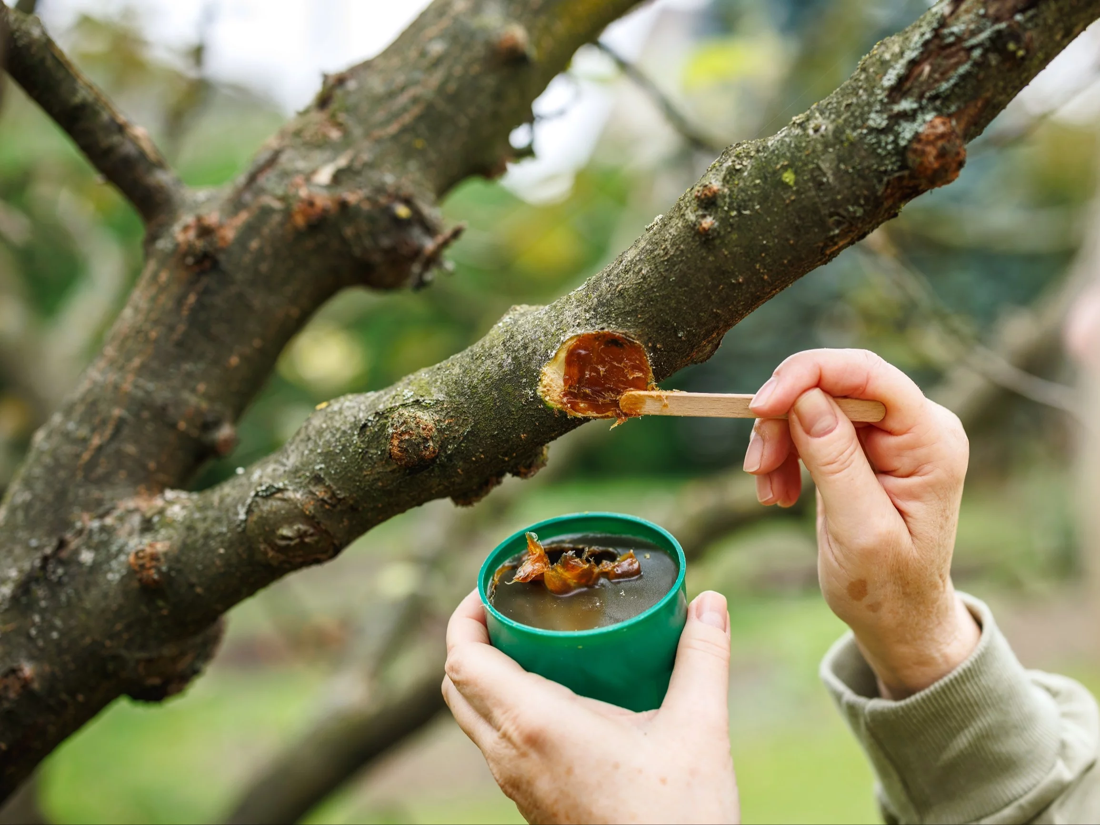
[INFO] Euclidean distance pixel x=407, y=142 to the green container rim at x=596, y=629: 276mm
[INFO] Euclidean distance pixel x=59, y=611 to the wooden stick at x=725, y=405: 316mm
[INFO] Euclidean distance pixel x=531, y=403 to the green plastic tub at x=598, y=649: 92mm
[INFO] estimated depth of the green container rim: 374mm
[INFO] pixel x=407, y=142 vs the green plastic tub at x=598, y=649 closest: The green plastic tub at x=598, y=649
